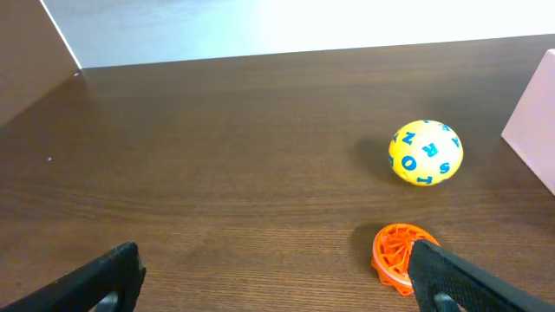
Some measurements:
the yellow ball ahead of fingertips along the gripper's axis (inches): 6
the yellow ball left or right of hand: right
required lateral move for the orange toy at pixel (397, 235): right
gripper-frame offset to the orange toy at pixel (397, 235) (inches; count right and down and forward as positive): 4, 3, 4
